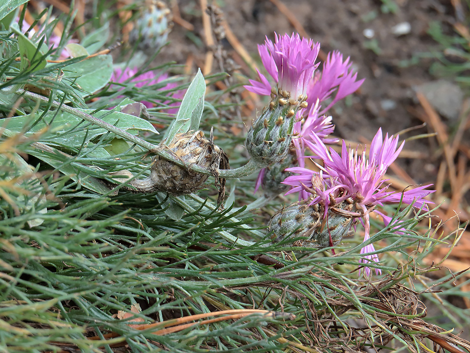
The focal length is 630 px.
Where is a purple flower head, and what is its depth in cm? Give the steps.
Position in the image: (355, 179)
Opposite edges: (289, 168), (428, 201)
Span in the image = sqrt((428 - 289)^2 + (201 - 168)^2) = 143 px
Physical span: about 4.1 cm
Depth = focal length * physical span / span in the image = 630 * 4.1 / 143 = 18.1 cm
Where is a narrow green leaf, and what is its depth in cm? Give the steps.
Position in the image: (189, 108)
Opposite edges: (168, 140), (203, 76)
Span in the image = sqrt((203 - 168)^2 + (140 - 76)^2) = 73 px
Physical span: about 2.2 cm
Depth = focal length * physical span / span in the image = 630 * 2.2 / 73 = 19.0 cm
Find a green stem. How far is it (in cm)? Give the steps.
Position in the image: (144, 143)
Opposite edges: (16, 93), (251, 173)
Span in the image = sqrt((251 - 16)^2 + (173 - 93)^2) = 248 px
Physical span: about 6.7 cm
Depth = focal length * physical span / span in the image = 630 * 6.7 / 248 = 17.0 cm
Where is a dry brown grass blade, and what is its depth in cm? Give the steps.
Position in the image: (186, 324)
Opposite edges: (89, 338), (293, 315)
Span in the image = sqrt((293 - 89)^2 + (338 - 315)^2) = 205 px
Physical span: about 5.3 cm
Depth = focal length * physical span / span in the image = 630 * 5.3 / 205 = 16.3 cm
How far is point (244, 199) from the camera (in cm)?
23.6
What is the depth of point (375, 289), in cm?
17.4
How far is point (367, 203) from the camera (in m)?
0.180
